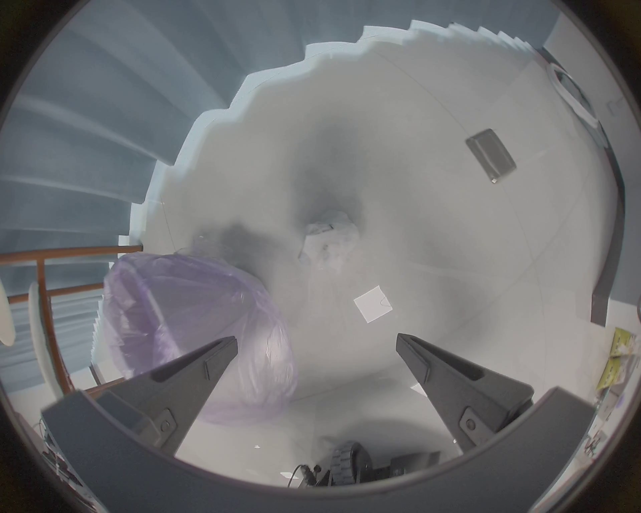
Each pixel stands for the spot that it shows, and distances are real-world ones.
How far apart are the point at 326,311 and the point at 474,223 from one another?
0.339m

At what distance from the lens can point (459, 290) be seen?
0.268 meters

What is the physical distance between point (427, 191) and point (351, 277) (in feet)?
0.722

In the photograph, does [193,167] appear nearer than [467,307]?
No

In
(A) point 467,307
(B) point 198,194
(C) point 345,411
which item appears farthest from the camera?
(B) point 198,194

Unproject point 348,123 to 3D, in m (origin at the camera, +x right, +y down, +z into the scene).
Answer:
(0.061, -0.278, 0.305)

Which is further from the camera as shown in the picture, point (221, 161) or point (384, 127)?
point (221, 161)

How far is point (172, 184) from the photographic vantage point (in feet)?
1.322

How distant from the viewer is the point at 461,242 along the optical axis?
267 millimetres

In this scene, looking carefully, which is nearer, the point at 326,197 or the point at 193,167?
the point at 326,197

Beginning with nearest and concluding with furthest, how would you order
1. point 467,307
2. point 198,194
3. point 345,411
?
1. point 467,307
2. point 345,411
3. point 198,194

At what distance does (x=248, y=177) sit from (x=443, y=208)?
409 millimetres

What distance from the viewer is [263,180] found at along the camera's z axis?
34.6cm

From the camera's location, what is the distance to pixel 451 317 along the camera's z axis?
10.73 inches

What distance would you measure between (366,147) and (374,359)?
0.428 metres

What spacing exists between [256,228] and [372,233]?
23.7 cm

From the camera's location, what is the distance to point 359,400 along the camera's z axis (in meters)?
0.318

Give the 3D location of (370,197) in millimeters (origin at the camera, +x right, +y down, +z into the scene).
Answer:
(96, -110, 307)

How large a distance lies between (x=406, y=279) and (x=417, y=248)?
0.060 m

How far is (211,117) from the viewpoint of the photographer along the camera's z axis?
363 mm

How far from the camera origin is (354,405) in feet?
1.051

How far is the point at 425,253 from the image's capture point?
0.288 metres

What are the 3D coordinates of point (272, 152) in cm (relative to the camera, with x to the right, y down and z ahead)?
(-10.2, -22.9, 33.9)
